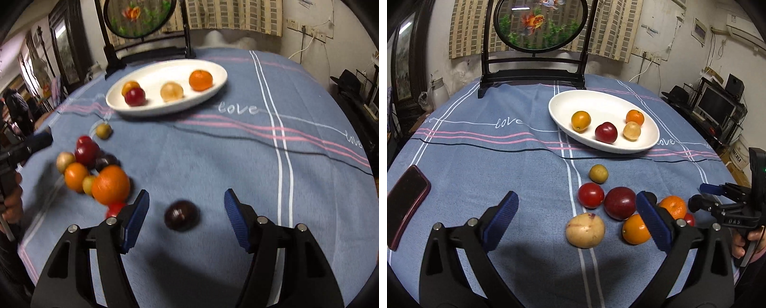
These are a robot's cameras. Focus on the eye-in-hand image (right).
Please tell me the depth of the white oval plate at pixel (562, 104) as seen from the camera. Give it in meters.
0.336 m
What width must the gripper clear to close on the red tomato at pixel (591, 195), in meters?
0.032 m
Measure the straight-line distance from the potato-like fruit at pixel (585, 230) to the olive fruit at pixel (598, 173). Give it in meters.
0.086 m
